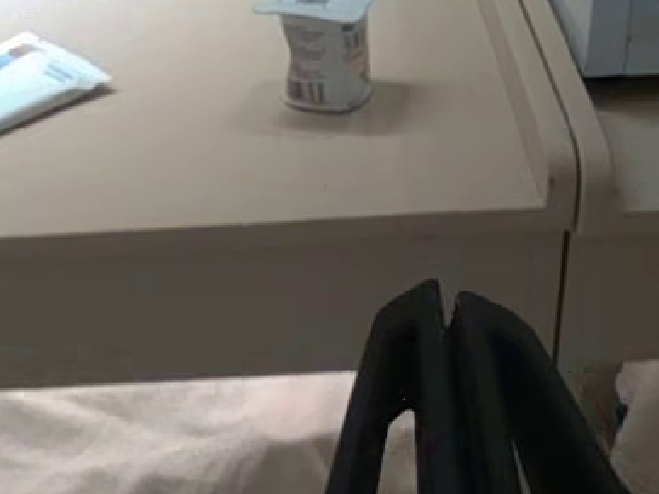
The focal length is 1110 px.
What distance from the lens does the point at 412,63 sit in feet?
2.24

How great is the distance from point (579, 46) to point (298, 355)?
233 millimetres

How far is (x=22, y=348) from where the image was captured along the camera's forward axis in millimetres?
580

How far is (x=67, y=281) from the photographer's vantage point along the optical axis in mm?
556

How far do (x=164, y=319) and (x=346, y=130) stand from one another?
14.5 centimetres

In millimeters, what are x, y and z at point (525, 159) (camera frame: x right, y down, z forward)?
(101, -44, 579)

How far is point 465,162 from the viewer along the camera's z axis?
1.900ft

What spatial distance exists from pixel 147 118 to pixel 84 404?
0.32 metres

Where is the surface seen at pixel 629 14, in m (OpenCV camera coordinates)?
(0.159, -0.123, 0.604)

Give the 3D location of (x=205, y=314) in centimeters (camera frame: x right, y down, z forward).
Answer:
(-6.4, 3.6, 57.0)

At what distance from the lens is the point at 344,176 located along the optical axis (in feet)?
1.89

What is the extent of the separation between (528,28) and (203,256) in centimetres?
24.1

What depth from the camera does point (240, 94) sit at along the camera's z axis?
0.66 metres

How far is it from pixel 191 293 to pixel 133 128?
11.9 cm

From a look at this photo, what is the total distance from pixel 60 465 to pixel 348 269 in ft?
1.30

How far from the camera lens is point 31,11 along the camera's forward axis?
0.78 m

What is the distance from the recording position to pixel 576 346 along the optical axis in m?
0.60

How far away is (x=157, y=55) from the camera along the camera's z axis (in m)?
0.71
